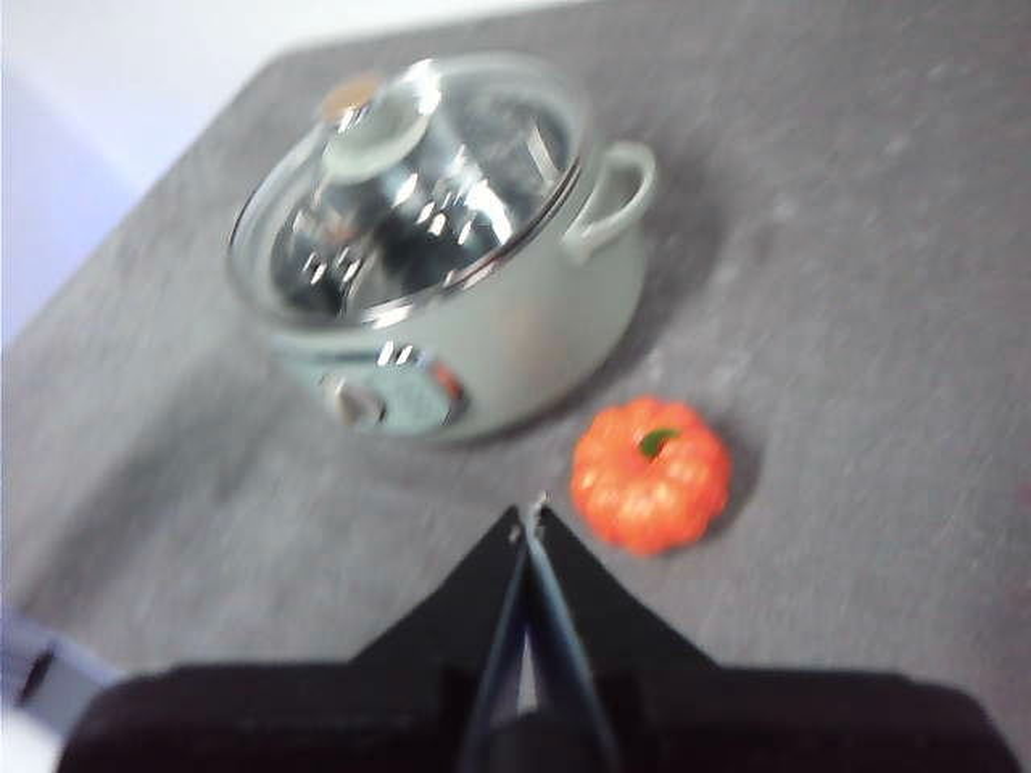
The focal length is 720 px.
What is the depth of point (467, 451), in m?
0.474
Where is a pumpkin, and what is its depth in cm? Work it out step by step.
Location: (651, 474)
Endpoints: (599, 538), (698, 415)
Apparent span = √((698 − 599)² + (538 − 415)²) = 158 px
Actual span ≈ 8.1 cm
Distance from the camera = focal length × actual span ÷ apparent span = 720 × 8.1 ÷ 158 = 36.9 cm
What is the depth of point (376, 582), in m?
0.441
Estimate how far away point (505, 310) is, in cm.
37.8
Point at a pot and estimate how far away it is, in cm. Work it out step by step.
Location: (485, 347)
Endpoints: (322, 400), (578, 95)
Apparent span = √((578 − 322)² + (400 − 95)²) = 398 px
Actual span ≈ 22.7 cm
Distance from the camera = focal length × actual span ÷ apparent span = 720 × 22.7 ÷ 398 = 41.1 cm
